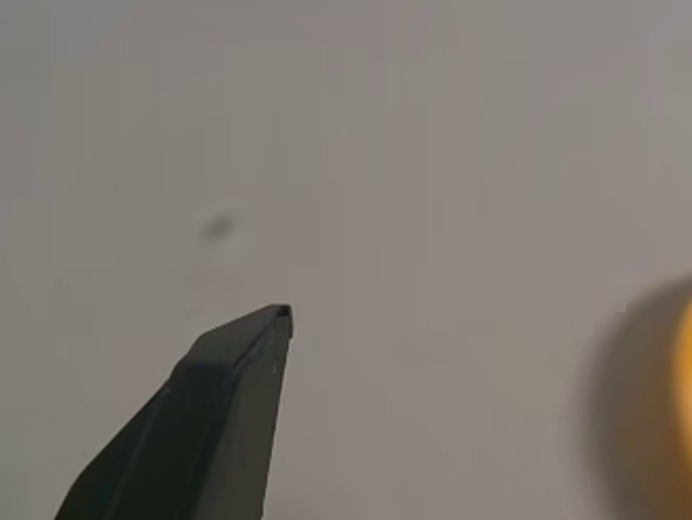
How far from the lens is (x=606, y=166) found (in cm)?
30.5

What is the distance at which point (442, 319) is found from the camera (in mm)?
246

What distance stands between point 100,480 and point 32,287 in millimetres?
172

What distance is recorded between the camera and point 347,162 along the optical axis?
11.86 inches

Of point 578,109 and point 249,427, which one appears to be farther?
point 578,109

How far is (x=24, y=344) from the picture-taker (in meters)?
0.231

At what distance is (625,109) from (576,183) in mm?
62

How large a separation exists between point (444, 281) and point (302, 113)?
10.0 centimetres

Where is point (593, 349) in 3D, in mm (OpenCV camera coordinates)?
(74, 27, 242)

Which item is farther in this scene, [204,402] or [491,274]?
[491,274]

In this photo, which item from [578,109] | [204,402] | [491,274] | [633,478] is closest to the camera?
[204,402]

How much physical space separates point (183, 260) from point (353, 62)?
13.3 cm

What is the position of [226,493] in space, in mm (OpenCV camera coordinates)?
(-13, 26, 93)

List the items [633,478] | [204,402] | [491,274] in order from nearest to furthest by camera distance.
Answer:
[204,402] → [633,478] → [491,274]

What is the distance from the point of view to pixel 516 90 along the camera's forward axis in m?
0.343

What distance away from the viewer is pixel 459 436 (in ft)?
0.705

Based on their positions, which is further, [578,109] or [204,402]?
[578,109]

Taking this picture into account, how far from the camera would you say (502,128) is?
322mm

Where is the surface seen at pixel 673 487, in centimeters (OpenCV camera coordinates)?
(8.5, 5.9, 20.7)

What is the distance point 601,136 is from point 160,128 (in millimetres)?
164

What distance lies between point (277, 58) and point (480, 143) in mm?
93

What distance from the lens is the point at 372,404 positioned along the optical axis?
22.2 cm

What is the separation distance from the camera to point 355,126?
1.046ft
